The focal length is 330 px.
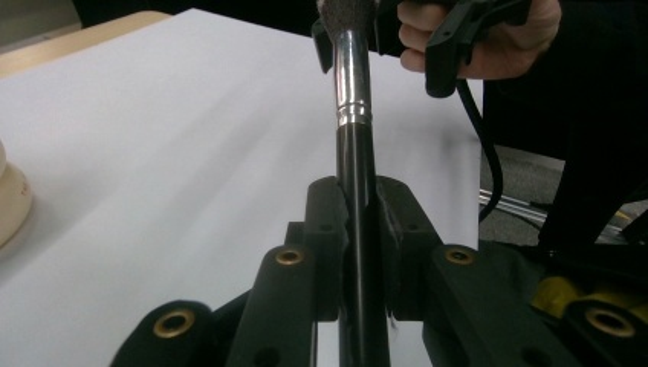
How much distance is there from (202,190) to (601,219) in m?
0.469

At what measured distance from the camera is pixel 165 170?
27.6cm

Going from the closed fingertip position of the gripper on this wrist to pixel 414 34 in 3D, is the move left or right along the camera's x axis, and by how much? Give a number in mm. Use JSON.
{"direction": "right", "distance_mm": 54}

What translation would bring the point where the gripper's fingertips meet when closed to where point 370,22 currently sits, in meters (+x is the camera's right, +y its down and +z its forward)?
(0.009, -0.072, 0.019)

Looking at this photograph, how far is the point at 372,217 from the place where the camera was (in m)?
0.084

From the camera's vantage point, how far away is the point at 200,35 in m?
0.490

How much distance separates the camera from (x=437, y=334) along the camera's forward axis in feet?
0.202

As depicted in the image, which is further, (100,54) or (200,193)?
(100,54)

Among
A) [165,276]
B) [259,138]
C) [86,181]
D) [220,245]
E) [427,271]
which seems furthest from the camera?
[259,138]

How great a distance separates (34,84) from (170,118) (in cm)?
15.7

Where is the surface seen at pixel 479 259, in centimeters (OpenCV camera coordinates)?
(2.8, 1.4, 6.0)

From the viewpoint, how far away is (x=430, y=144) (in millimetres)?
348

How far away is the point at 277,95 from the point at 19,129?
0.796 ft

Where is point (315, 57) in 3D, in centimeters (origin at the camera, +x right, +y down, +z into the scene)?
(-1.3, -18.3, 47.9)

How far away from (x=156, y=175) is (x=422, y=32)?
0.759 feet

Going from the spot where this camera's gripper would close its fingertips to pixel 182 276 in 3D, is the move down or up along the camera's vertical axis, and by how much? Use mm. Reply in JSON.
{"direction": "down", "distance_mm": 51}

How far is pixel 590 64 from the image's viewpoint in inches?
10.41

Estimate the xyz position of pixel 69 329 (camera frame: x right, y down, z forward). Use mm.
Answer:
(-138, 79, 178)

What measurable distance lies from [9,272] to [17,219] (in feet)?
0.112

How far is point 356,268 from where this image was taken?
0.078 metres

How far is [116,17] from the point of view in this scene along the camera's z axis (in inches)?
48.13

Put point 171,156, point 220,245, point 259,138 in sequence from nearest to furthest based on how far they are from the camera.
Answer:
point 220,245
point 171,156
point 259,138

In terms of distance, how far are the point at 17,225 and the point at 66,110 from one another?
0.515ft

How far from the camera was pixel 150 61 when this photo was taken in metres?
0.414

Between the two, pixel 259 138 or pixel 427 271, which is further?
pixel 259 138

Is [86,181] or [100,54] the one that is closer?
[86,181]

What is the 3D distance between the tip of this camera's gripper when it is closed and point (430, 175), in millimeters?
218
